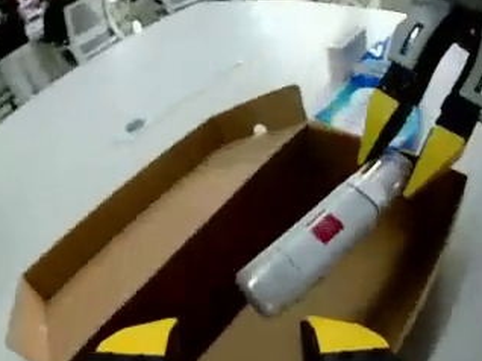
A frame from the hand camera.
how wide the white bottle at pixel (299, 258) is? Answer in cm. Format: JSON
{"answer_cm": 2.9}
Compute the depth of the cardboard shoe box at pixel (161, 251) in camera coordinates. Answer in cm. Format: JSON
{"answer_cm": 23.5}
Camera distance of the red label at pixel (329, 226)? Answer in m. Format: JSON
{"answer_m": 0.163}
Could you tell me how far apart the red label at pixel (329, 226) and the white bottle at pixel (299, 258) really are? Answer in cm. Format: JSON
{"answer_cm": 2.4}
